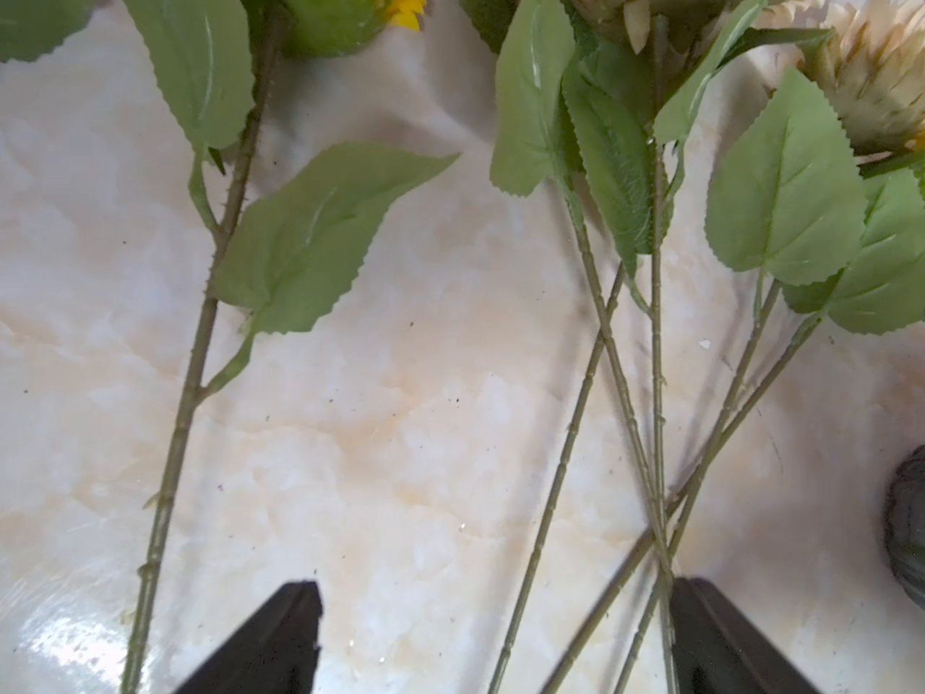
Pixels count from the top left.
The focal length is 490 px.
i need the depth for the thin leafy green stem seen at (598, 346)
Report lengths in cm. 23.4 cm
Would the gripper have to move left or right to meet the thin leafy green stem seen at (598, 346)? Right
